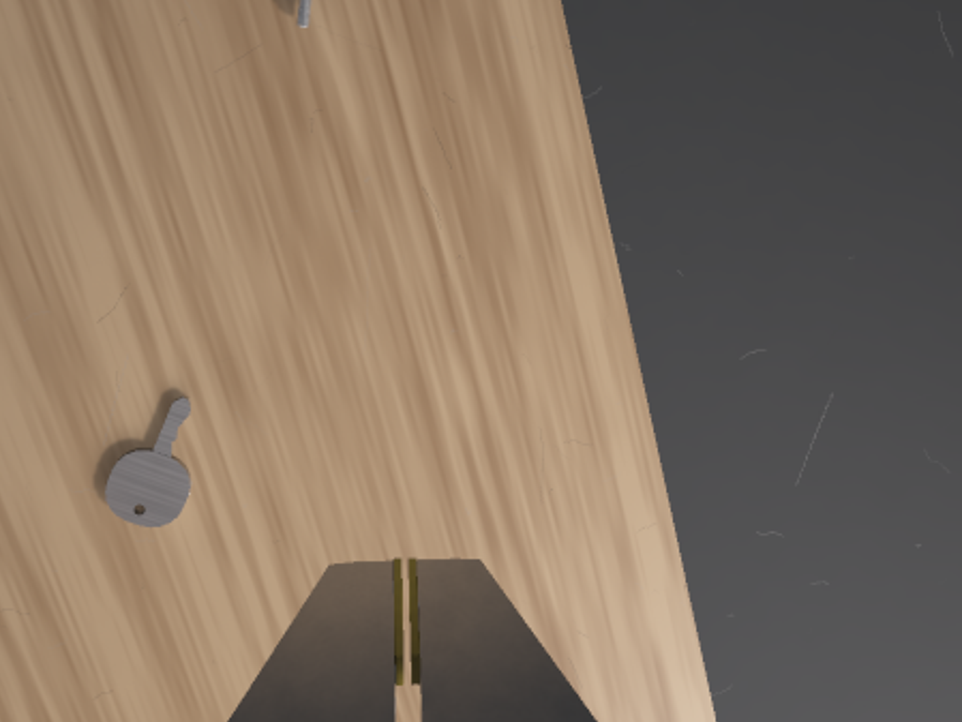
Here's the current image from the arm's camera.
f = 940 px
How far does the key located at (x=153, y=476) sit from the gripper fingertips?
Approximately 22.7 cm
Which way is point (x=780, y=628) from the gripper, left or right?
Right
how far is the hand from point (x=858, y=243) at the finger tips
Approximately 28.2 cm
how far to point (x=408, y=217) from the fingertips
Approximately 21.0 cm
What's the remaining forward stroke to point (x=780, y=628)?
Approximately 15.6 cm
